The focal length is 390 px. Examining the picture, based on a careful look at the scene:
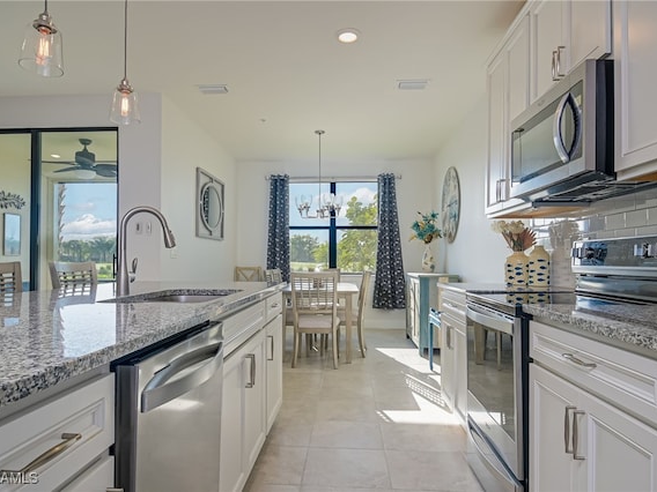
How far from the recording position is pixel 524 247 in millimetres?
2559

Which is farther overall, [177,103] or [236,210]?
[236,210]

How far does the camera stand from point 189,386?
40.0 inches

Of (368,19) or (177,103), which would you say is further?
(177,103)

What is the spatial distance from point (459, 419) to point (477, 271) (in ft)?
6.09

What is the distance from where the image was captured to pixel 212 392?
4.09 ft

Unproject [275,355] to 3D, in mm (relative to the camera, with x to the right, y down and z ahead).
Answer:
(-329, 683, 2455)

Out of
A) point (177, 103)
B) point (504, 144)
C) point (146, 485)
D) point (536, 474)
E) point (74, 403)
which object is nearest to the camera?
point (74, 403)

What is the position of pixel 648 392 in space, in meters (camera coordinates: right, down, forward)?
(0.72, 0.33, 0.88)

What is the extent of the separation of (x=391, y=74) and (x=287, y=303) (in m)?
2.68

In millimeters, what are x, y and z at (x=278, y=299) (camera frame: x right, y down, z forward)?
(-339, 362, 2646)

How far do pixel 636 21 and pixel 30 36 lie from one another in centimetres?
223

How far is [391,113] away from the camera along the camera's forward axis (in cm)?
417

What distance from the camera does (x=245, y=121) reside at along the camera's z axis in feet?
14.6

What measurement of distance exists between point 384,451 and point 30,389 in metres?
2.08

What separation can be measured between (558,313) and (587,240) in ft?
2.90

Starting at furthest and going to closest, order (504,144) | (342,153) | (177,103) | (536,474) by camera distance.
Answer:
(342,153) → (177,103) → (504,144) → (536,474)

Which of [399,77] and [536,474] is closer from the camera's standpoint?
[536,474]

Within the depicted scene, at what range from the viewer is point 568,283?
88.4 inches

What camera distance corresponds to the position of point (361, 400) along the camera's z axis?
3.02 m

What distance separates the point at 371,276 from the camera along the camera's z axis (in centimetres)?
613

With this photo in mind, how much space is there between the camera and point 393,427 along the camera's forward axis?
8.31 feet

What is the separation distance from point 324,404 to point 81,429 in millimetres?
2430
